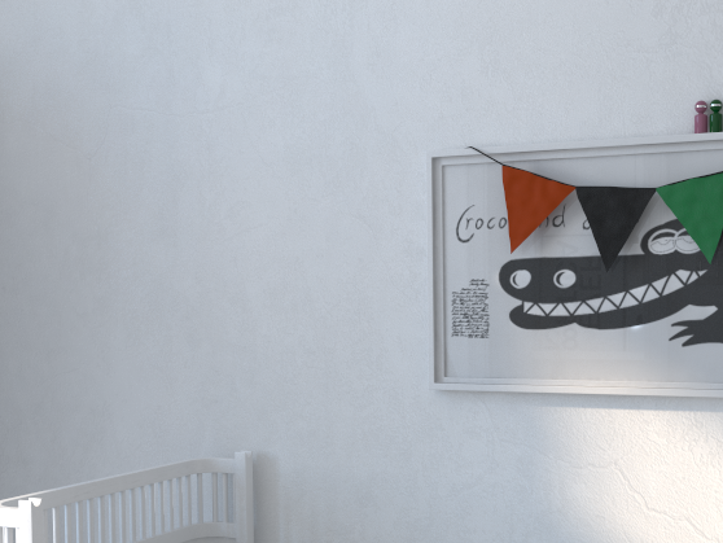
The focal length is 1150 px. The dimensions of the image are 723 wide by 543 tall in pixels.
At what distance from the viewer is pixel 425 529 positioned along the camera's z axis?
7.88 feet

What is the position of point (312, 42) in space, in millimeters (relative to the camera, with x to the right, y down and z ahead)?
(-102, -496, 2544)

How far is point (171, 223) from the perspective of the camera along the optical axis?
2.72 m

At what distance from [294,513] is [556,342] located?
2.41 ft

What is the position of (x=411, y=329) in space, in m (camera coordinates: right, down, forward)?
(0.11, 0.12, 2.42)

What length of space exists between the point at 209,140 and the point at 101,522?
885 millimetres

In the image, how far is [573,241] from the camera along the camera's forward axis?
7.31 ft

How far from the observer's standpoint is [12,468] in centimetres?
295

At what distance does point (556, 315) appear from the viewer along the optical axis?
7.35 ft

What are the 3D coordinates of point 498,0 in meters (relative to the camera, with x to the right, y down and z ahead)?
(0.28, -0.55, 2.34)

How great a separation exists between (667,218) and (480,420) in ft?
1.86

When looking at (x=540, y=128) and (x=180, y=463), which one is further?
(x=180, y=463)

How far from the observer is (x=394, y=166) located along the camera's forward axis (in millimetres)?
2446

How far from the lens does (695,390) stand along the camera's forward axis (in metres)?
2.10

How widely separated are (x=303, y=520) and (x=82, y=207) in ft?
3.07

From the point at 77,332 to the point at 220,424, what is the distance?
0.46 metres

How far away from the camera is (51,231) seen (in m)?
2.90

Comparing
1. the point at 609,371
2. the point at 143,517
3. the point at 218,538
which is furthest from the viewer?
the point at 218,538

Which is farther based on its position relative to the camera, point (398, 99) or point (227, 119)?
point (227, 119)

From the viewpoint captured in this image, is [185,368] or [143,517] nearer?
[143,517]

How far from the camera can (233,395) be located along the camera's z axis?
264 cm

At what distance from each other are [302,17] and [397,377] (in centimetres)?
81

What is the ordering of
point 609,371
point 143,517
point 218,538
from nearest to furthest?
point 609,371
point 143,517
point 218,538
